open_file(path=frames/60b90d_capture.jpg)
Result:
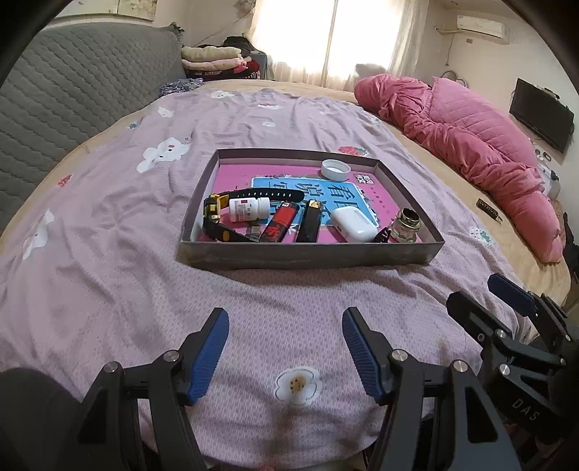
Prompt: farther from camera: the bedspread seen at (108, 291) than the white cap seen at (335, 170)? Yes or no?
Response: no

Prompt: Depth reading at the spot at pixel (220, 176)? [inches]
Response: roughly 12.9 inches

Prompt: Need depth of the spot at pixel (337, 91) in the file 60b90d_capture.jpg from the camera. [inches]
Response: roughly 51.3 inches

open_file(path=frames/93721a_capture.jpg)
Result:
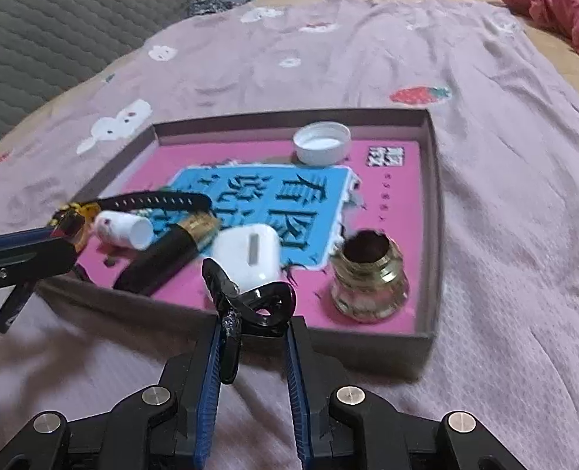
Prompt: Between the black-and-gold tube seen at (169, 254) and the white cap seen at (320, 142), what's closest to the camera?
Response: the black-and-gold tube

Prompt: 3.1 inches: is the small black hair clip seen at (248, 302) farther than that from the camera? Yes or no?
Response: yes

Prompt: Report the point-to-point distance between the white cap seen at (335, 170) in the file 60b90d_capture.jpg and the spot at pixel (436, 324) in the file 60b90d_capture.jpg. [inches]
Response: roughly 11.7 inches

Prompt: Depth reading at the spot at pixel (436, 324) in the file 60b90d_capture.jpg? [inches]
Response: roughly 7.8 inches

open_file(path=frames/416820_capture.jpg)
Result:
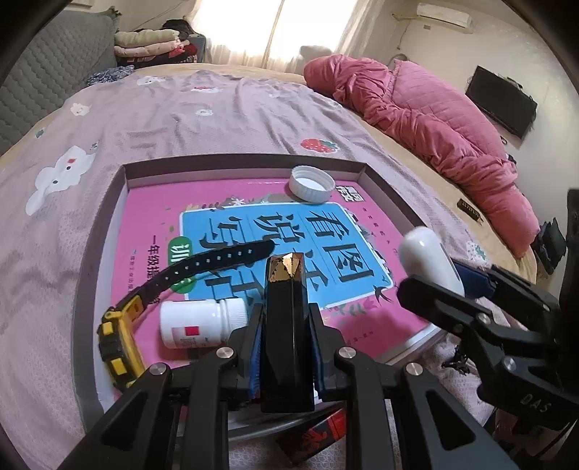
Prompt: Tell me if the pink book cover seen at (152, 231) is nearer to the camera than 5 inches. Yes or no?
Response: no

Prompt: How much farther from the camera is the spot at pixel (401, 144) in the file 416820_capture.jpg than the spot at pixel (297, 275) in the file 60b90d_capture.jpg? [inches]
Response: 16.5 inches

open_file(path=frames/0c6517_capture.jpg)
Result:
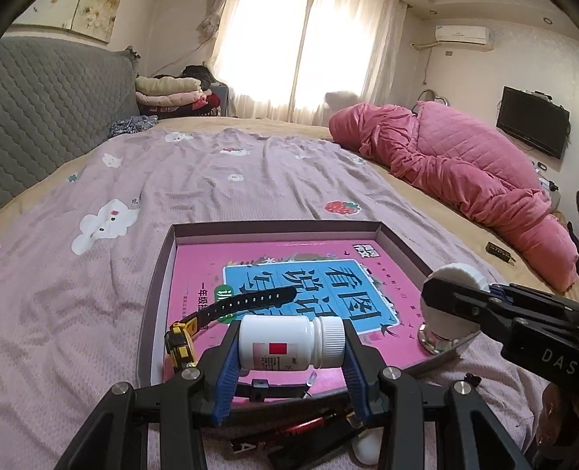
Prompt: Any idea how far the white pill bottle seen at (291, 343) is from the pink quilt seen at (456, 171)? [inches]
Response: roughly 33.1 inches

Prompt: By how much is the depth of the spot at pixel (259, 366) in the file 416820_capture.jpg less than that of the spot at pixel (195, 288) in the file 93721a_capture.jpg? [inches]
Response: 5.5 inches

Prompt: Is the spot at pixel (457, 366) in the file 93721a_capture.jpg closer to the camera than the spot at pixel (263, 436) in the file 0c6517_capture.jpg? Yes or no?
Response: no

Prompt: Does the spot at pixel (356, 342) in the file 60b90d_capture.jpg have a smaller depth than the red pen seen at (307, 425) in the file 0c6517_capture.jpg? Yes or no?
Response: yes

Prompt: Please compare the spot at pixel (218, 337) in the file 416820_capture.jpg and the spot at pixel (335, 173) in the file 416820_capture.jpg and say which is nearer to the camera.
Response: the spot at pixel (218, 337) in the file 416820_capture.jpg

